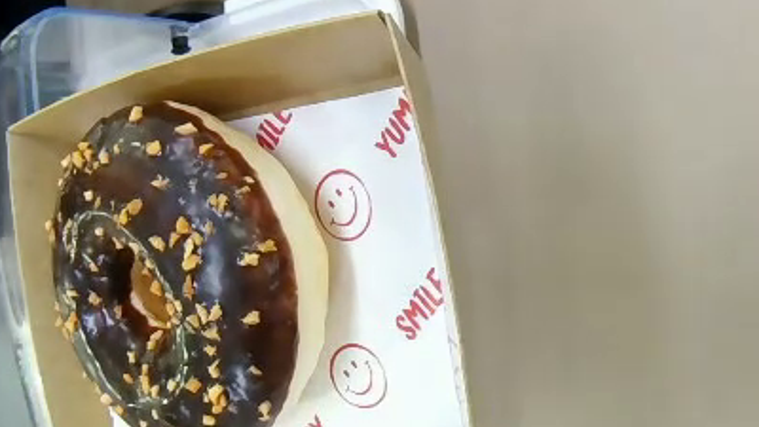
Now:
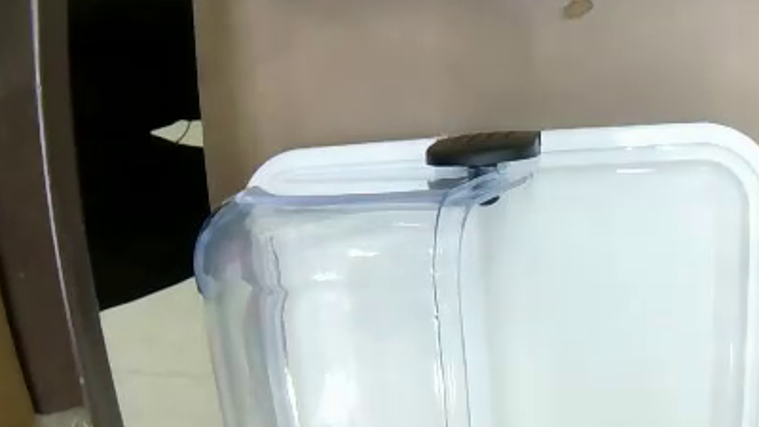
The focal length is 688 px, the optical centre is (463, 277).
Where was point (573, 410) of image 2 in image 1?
hidden
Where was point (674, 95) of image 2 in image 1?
out of view
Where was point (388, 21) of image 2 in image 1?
out of view
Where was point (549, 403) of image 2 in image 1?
hidden
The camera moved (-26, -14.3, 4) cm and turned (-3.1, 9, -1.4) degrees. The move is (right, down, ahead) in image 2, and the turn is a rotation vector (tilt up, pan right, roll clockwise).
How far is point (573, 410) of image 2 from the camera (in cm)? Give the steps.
Same point in image 1: hidden, so can't triangulate
Depth ≈ 40.1 cm
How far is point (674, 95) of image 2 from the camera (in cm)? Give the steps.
Same point in image 1: out of view, so can't triangulate
Depth ≈ 35.4 cm
